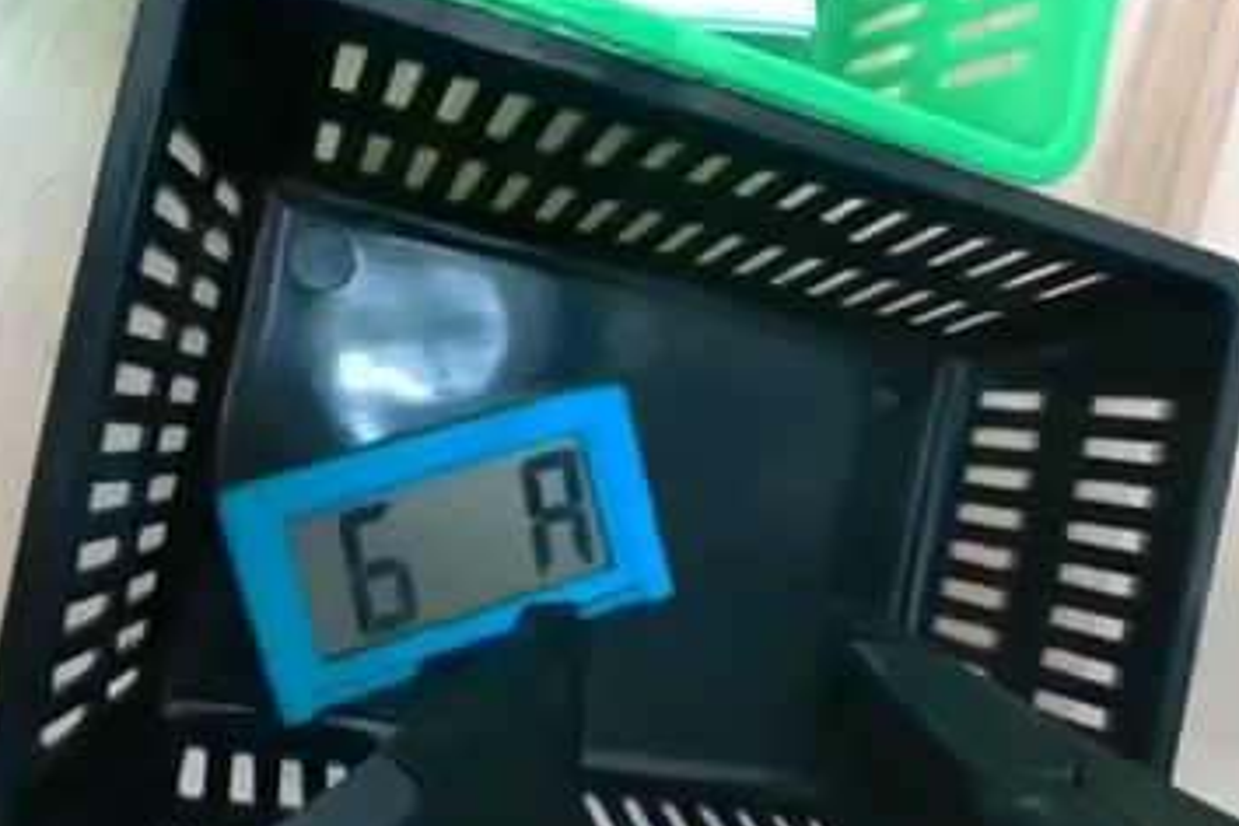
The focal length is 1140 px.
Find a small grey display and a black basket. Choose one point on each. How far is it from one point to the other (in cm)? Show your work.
Small grey display: at (446, 551), depth ≈ 17.0 cm
Black basket: at (1034, 509), depth ≈ 18.9 cm
Offset across the image ≈ 9.6 cm
Depth offset = 18.9 - 17.0 = 1.9 cm
Straight-line distance = sqrt(offset across the image^2 + depth offset^2) = sqrt(9.6^2 + 1.9^2) = 9.8 cm
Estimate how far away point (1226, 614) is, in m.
0.23
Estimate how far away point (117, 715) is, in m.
0.15
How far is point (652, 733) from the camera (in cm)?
19.4
